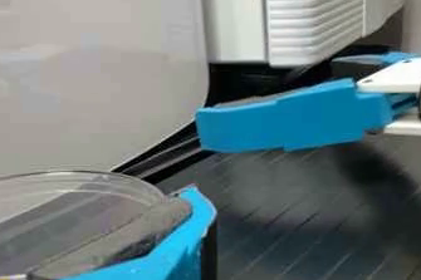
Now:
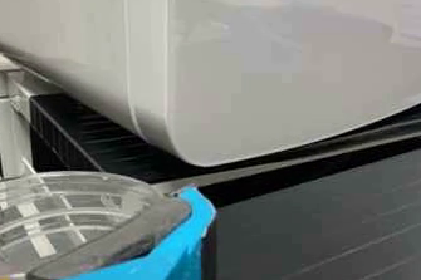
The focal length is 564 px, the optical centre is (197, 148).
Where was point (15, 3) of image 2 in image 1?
out of view
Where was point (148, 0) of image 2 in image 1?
out of view
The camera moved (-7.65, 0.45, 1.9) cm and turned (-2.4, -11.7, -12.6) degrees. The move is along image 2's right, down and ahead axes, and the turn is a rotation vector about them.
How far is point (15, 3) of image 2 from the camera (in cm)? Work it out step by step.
In image 1: out of view, so can't triangulate
Estimated depth ≈ 39.2 cm
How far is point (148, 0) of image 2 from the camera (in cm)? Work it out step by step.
In image 1: out of view, so can't triangulate
Estimated depth ≈ 26.0 cm
